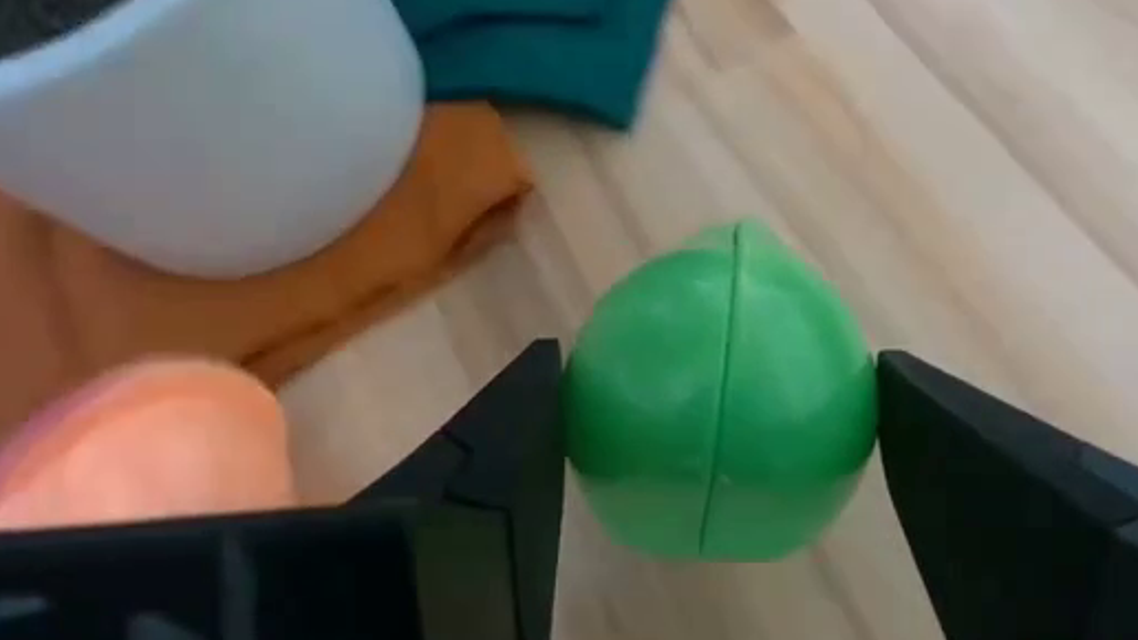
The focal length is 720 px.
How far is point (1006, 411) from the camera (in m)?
0.084
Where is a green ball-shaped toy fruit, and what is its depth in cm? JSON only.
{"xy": [720, 371], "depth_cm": 9.3}
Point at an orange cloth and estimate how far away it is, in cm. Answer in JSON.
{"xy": [69, 310], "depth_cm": 17.3}
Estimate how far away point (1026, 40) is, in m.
0.191
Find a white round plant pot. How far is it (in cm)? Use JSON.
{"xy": [201, 129], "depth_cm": 13.3}
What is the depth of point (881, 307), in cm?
16.3
